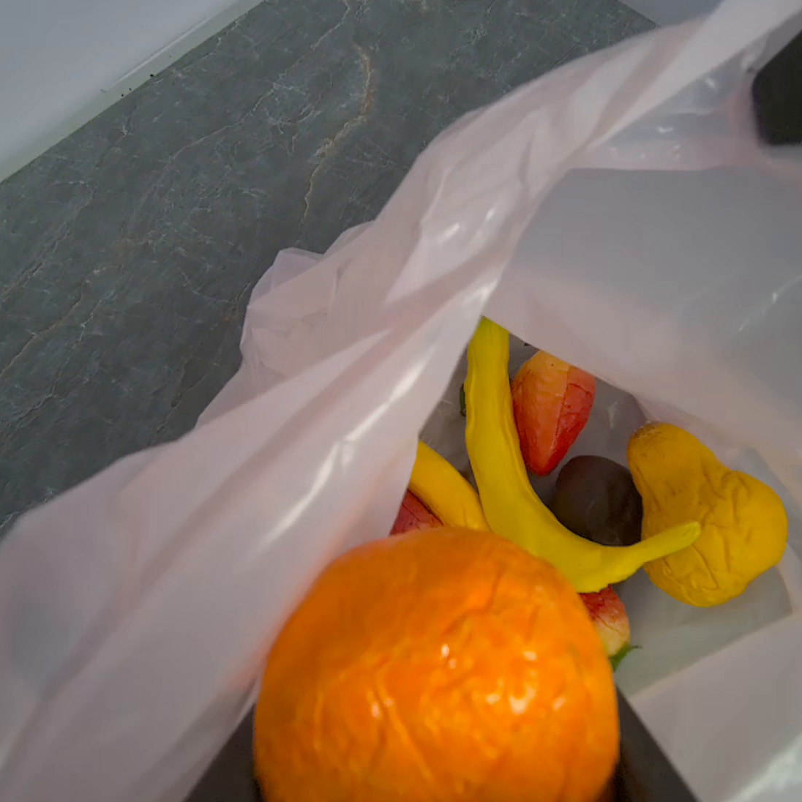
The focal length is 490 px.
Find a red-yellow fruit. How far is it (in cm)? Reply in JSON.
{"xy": [552, 412], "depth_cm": 28.8}
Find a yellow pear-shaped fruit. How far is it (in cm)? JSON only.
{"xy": [705, 517], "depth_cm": 21.6}
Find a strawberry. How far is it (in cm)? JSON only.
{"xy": [608, 615], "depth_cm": 24.8}
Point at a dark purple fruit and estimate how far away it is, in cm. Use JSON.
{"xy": [598, 501], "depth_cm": 26.5}
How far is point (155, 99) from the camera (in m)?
0.402
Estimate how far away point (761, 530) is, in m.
0.209
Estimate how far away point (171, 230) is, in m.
0.364
